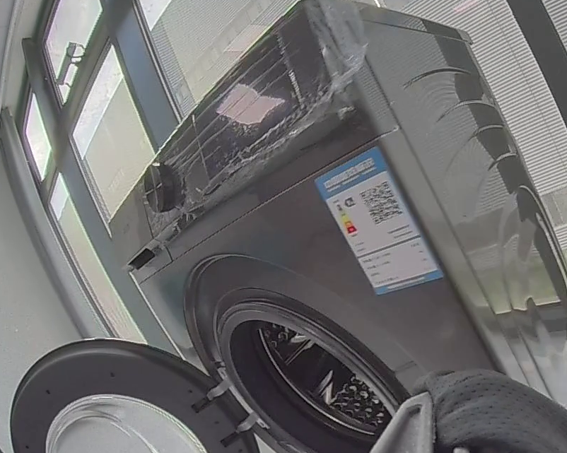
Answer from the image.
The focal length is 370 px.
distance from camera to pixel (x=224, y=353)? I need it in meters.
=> Depth: 0.572 m.
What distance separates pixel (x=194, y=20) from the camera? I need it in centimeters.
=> Close to 151.1 cm.
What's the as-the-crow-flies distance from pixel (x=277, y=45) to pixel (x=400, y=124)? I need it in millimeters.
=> The distance is about 116 mm.
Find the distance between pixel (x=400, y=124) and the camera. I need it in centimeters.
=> It's about 26.3 cm away.
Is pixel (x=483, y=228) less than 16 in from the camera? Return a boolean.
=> True
